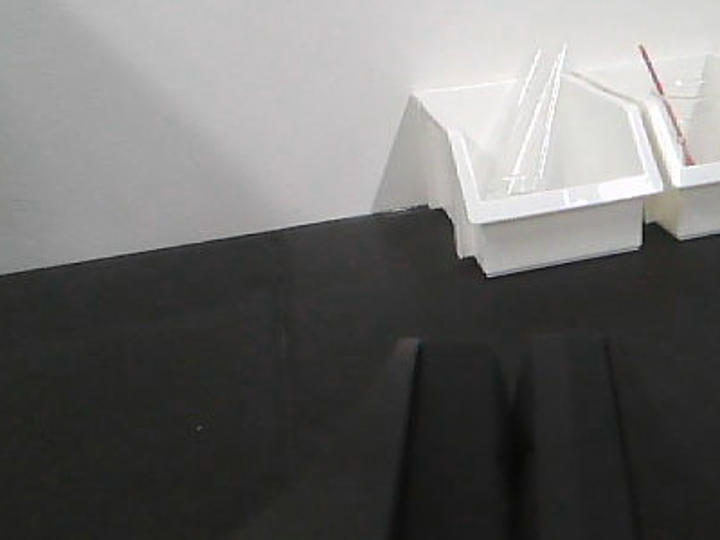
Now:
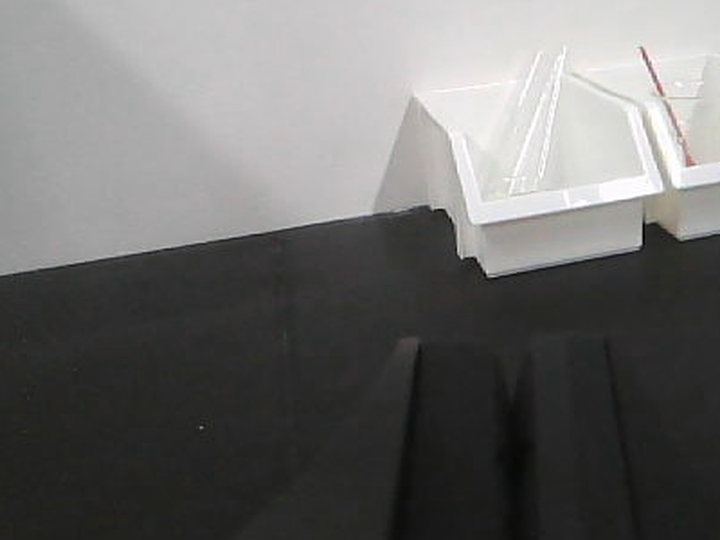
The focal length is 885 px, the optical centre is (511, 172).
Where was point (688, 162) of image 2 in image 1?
[688, 162]
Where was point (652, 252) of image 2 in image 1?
[652, 252]
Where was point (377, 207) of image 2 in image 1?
[375, 207]
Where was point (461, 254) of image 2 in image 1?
[460, 254]
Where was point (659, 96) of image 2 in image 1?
[659, 95]
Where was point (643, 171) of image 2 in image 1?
[643, 171]
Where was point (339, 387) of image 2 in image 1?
[338, 387]
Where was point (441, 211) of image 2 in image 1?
[440, 210]
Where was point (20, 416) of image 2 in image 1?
[19, 416]
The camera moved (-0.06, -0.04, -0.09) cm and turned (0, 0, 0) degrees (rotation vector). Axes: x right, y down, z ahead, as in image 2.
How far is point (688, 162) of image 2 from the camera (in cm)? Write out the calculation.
Match in image 1: (688, 162)
Lens distortion: small
Without the rotation = (688, 162) rotated by (0, 0, 0) degrees = (688, 162)
Disparity in x = 688 - 688 = 0 px, too small to triangulate
Depth by eye ≈ 81.8 cm
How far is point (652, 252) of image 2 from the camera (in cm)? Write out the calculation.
Match in image 1: (652, 252)
Lens distortion: small
Without the rotation = (652, 252) rotated by (0, 0, 0) degrees = (652, 252)
Disparity in x = 652 - 652 = 0 px, too small to triangulate
Depth by eye ≈ 69.6 cm
